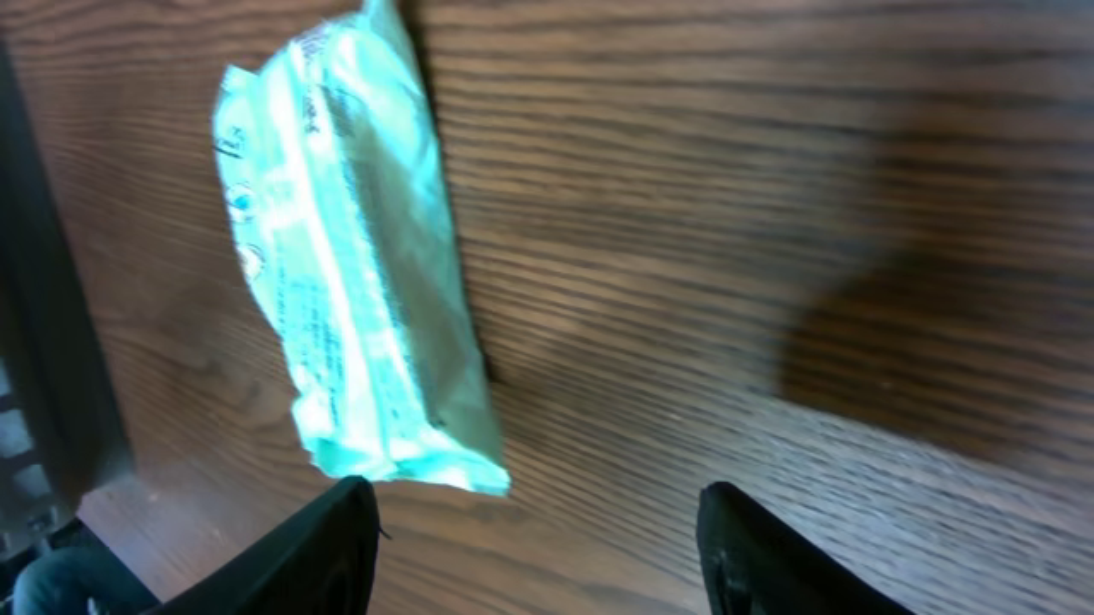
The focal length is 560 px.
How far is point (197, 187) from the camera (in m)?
0.222
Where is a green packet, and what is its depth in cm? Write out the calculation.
Position in the image: (325, 135)
Opposite edges: (301, 36), (401, 478)
Span in pixels = √((401 - 301)² + (478 - 36)²) = 453 px
Actual span ≈ 11.3 cm
Distance = focal length · actual span / span in pixels = 560 · 11.3 / 453 = 14.0 cm
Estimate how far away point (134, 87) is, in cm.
22.9
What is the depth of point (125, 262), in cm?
28.5
